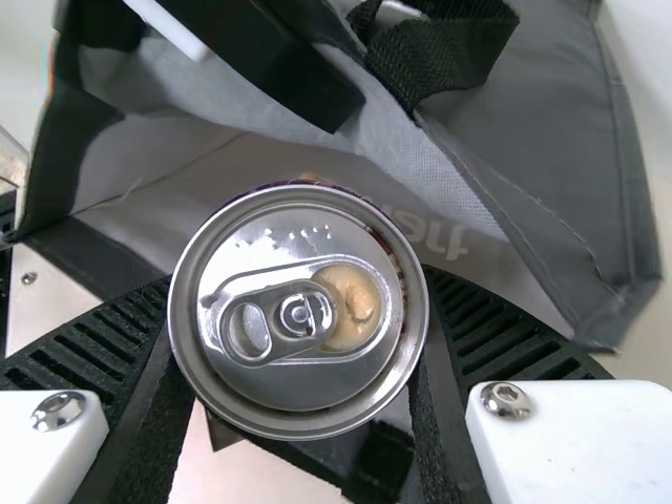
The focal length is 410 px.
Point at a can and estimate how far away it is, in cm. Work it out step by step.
Position in the image: (299, 299)
Edges: (205, 404), (389, 220)
Size in pixels = sqrt((389 - 205)^2 + (404 - 220)^2) = 260 px
Actual size ≈ 5.5 cm
Depth = focal length * actual size / size in pixels = 410 * 5.5 / 260 = 8.7 cm
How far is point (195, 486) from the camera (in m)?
0.283
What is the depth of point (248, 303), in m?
0.085
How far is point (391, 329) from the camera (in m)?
0.088
